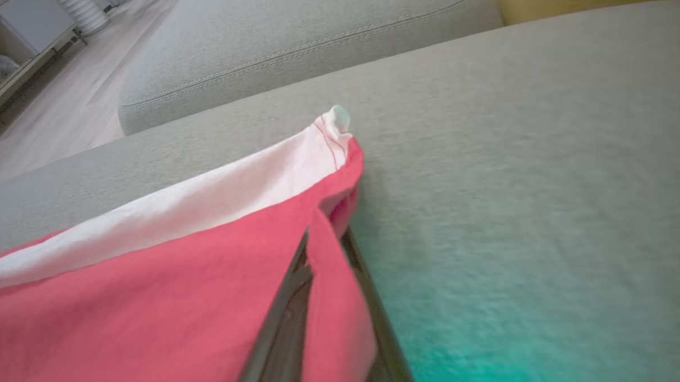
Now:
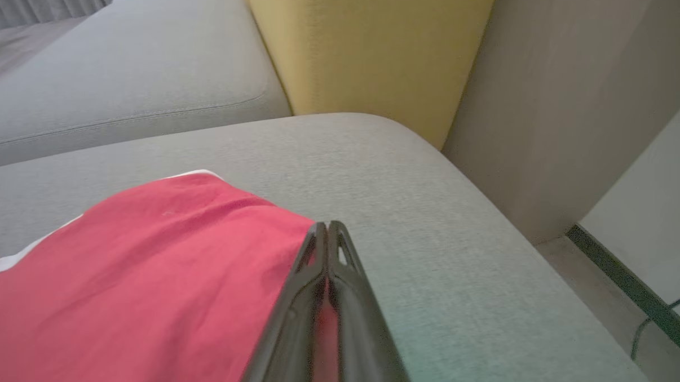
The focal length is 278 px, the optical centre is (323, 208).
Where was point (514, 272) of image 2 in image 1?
out of view
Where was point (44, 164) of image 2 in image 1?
[237, 113]
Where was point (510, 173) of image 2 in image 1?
out of view
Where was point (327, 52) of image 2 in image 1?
out of view
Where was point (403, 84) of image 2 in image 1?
out of view
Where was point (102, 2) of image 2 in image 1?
out of view
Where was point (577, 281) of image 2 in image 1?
out of view
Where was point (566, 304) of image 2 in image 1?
out of view
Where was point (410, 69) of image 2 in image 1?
out of view
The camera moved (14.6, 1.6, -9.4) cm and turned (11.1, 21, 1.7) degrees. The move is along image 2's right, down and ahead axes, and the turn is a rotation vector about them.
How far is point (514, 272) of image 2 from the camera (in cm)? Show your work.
Match in image 1: out of view, so can't triangulate
Estimated depth ≈ 19.3 cm
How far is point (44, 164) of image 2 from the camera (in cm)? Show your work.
Match in image 1: (237, 113)
Lens distortion: too large to triangulate
Estimated depth ≈ 26.6 cm
